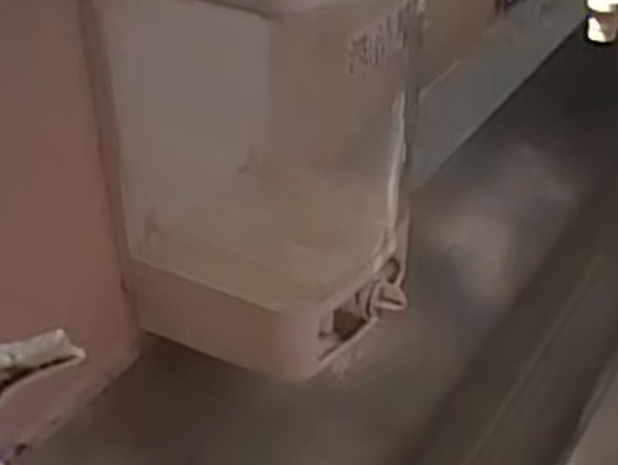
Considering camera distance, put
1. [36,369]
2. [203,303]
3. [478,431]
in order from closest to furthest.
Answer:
[36,369] → [203,303] → [478,431]

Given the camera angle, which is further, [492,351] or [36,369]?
[492,351]

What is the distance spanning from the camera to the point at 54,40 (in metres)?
0.403

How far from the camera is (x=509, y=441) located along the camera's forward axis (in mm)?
1106

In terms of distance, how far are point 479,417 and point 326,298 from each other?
0.687 metres

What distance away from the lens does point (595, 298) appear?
114.0 centimetres

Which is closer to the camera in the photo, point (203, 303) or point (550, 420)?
point (203, 303)

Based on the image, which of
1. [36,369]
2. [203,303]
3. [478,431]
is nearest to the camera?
[36,369]

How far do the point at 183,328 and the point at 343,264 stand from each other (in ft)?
0.247

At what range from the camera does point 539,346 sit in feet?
3.690

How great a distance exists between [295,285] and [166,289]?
0.056m

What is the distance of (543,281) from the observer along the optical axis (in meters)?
1.112

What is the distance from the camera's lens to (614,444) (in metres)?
1.138

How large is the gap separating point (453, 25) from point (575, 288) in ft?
1.505

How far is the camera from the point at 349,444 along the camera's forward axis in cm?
104.4

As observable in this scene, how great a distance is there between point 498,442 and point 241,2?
83.1cm

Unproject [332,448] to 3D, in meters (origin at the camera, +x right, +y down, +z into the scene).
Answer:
(0.023, 0.210, 1.035)

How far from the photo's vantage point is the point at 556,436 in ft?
3.711

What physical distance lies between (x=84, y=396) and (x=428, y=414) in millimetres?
654

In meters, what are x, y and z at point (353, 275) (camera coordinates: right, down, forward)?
(0.019, 0.019, 0.465)

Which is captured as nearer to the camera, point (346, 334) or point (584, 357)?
point (346, 334)

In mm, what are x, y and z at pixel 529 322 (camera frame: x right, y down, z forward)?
(230, 94, 1115)

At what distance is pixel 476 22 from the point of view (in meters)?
0.756
